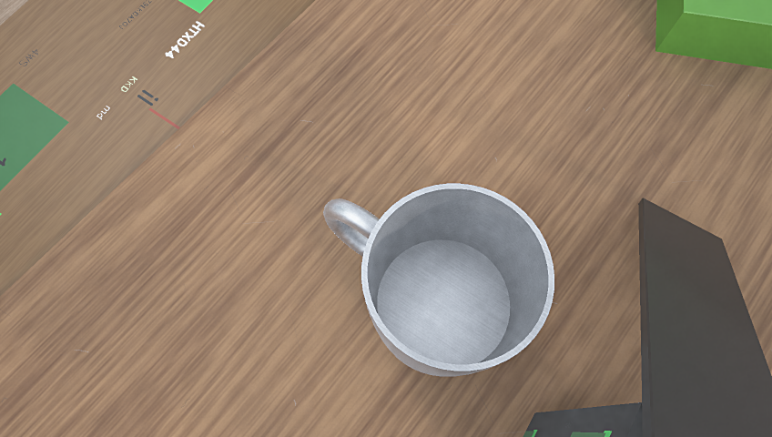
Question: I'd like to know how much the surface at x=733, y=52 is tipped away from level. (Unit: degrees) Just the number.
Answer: 90

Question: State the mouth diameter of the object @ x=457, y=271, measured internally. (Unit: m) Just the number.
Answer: 0.072

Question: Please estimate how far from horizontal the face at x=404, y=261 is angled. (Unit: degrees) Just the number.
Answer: 0

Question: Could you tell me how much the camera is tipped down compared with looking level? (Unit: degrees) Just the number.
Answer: 70

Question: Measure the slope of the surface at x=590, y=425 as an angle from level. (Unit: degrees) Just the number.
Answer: 90

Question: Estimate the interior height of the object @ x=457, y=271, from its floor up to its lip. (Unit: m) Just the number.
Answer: 0.060

